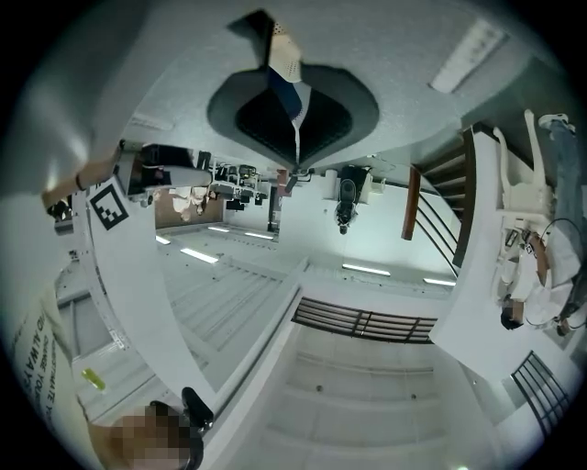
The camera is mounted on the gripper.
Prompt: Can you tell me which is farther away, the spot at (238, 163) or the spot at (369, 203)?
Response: spot at (238, 163)

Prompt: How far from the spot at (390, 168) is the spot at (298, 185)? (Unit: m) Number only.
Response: 2.27

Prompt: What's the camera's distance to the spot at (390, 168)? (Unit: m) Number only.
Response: 2.12

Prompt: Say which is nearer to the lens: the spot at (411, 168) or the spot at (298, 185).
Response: spot at (411, 168)

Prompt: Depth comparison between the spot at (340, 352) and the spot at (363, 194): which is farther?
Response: spot at (340, 352)

